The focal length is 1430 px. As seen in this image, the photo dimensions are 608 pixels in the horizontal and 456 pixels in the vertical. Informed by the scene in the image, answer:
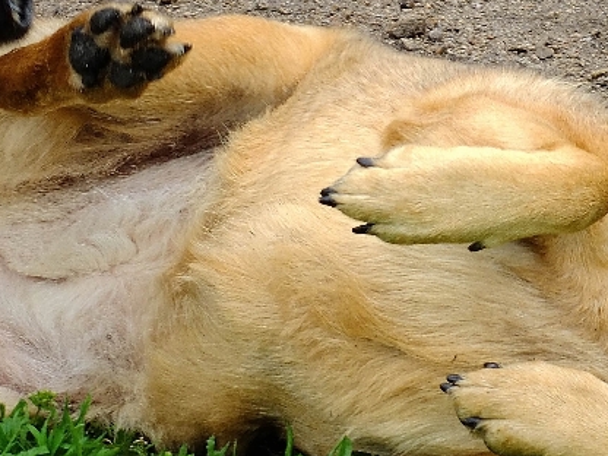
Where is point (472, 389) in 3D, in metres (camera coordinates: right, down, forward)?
(0.37, 0.35, 3.16)

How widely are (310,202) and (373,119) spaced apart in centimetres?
42

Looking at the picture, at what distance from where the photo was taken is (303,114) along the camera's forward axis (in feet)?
13.5

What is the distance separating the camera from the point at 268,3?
19.3ft

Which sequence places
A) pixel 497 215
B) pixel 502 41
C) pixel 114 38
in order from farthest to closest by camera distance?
pixel 502 41
pixel 114 38
pixel 497 215

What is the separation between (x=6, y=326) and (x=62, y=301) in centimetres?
17

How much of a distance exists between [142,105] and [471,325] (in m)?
1.39

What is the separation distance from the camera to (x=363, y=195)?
10.9 ft

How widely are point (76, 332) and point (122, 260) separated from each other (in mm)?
240

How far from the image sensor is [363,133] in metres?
3.95

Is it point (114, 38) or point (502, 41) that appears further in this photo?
point (502, 41)

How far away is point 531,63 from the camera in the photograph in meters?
5.62

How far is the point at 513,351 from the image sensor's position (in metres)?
3.37

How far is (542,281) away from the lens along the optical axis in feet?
11.3

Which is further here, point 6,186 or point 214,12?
point 214,12

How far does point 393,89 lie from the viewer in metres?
4.17

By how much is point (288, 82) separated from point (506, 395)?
4.93ft

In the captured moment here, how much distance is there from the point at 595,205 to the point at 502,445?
1.99 feet

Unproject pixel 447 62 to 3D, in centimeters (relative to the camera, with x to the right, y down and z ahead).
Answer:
(45, -52, 448)

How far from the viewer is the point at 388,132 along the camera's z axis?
3.83m

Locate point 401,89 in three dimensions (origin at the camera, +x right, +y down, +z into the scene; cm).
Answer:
(29, -40, 418)

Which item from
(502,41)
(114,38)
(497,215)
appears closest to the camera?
(497,215)

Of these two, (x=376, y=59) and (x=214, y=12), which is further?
(x=214, y=12)
